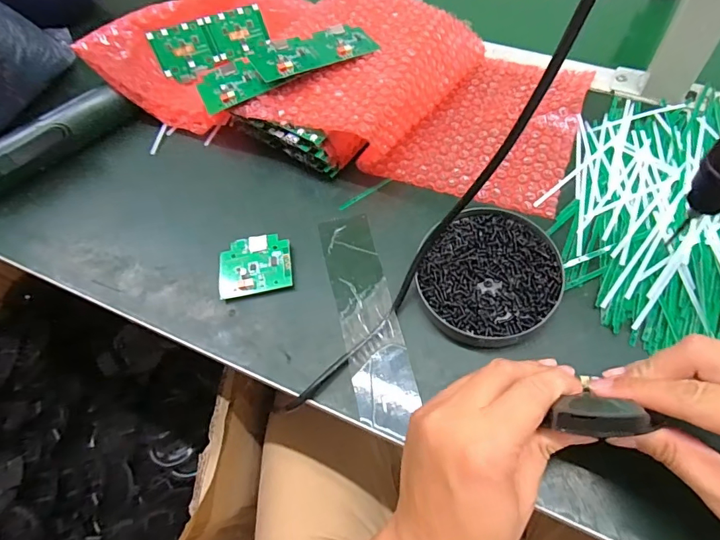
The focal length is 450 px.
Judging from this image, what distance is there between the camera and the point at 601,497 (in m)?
0.280

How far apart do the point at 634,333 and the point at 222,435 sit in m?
0.373

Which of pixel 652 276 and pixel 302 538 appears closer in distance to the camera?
pixel 652 276

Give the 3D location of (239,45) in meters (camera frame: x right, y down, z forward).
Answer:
(-0.130, -0.250, 0.500)

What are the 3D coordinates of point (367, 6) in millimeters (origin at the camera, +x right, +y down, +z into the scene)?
(10, -279, 459)

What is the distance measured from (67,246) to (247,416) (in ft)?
0.816

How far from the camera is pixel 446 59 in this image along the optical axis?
1.409 ft

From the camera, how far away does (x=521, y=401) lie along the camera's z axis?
8.82 inches

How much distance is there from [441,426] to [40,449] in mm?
827

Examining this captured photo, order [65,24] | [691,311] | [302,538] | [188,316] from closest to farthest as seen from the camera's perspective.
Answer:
1. [691,311]
2. [188,316]
3. [302,538]
4. [65,24]

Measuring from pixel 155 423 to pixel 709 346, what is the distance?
85.7cm

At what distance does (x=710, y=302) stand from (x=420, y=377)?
0.756 ft

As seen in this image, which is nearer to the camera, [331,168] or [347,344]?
[347,344]

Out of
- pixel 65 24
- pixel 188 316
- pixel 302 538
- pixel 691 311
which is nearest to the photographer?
pixel 691 311

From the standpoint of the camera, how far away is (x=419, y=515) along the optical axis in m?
0.240

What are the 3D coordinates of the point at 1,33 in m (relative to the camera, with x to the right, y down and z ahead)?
(-0.354, -0.239, 0.479)

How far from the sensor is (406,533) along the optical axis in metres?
0.247

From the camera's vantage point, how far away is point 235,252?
40.0cm

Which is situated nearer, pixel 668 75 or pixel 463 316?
pixel 463 316

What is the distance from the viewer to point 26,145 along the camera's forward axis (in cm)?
46.3

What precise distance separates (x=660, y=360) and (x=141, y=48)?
1.747 ft

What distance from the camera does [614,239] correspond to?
1.165 feet

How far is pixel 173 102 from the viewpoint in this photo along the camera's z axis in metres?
0.489
